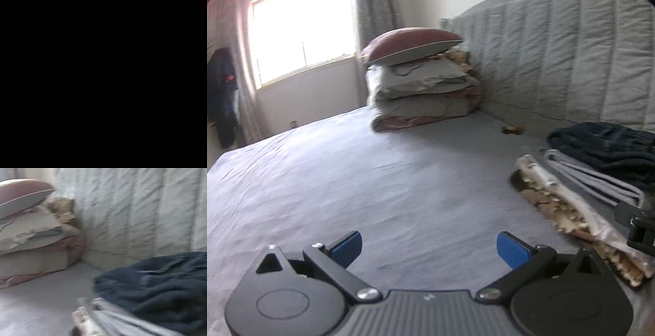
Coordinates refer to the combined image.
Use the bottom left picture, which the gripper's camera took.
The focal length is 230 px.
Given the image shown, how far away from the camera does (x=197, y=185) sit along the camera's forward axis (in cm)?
50.5

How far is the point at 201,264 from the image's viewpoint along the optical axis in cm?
28.9

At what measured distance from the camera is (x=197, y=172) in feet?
1.67

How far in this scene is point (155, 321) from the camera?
23.0 cm

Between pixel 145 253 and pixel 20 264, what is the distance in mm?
536

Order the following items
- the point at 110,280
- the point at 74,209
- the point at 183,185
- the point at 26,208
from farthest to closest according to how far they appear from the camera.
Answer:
the point at 74,209, the point at 26,208, the point at 183,185, the point at 110,280

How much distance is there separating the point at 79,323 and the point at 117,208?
0.53 meters

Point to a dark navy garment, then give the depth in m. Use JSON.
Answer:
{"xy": [188, 294], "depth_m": 0.194}

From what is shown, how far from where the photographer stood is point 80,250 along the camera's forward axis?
1.04 m

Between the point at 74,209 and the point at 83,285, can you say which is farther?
the point at 74,209

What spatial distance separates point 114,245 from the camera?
82.9 centimetres

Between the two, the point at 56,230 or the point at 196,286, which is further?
the point at 56,230

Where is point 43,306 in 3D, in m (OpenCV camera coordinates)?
(-0.181, 0.157, 0.647)

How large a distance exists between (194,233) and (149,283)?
0.934ft

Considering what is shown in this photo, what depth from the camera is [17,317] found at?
1.947 feet

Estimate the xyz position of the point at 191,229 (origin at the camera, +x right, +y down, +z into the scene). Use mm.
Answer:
(206, -61, 513)

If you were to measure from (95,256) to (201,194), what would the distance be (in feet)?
1.84

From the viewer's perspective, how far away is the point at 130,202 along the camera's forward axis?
0.75 metres
